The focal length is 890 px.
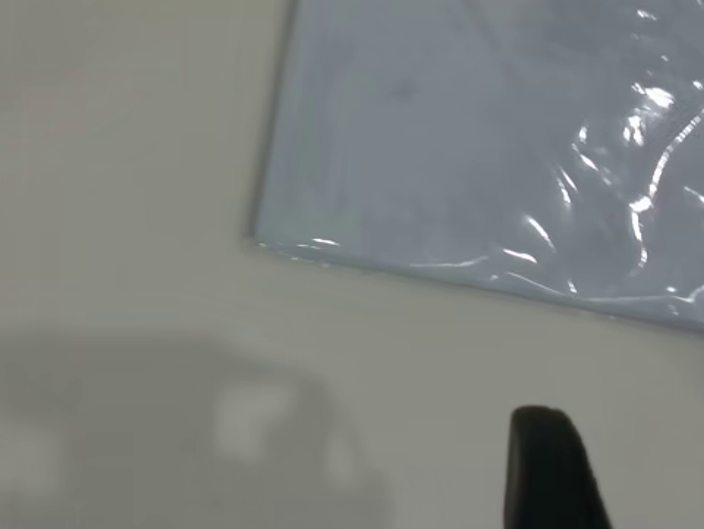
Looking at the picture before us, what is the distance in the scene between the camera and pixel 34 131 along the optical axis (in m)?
0.38

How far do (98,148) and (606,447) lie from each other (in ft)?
0.86

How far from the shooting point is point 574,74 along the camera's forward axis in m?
0.43

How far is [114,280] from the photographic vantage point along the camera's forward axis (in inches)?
14.90

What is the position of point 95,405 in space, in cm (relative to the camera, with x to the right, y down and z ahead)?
(-10.4, 5.7, 36.9)

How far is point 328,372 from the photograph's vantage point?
1.278ft

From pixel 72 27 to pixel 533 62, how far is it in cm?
21.0

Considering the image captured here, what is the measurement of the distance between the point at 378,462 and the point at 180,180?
0.488 ft

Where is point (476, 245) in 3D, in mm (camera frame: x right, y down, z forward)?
(57, -9, 410)

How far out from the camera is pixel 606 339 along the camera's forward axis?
41.7 cm

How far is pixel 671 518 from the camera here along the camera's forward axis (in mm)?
410

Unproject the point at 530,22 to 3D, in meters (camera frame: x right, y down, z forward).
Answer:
(0.086, -0.116, 0.430)

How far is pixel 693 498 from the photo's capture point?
41.3 cm

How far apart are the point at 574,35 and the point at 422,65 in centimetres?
7.9

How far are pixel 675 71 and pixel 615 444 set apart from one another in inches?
7.27

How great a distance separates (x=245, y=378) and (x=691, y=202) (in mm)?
225

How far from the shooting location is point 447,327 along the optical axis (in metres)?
0.40

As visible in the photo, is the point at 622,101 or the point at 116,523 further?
the point at 622,101

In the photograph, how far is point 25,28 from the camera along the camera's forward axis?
1.272ft
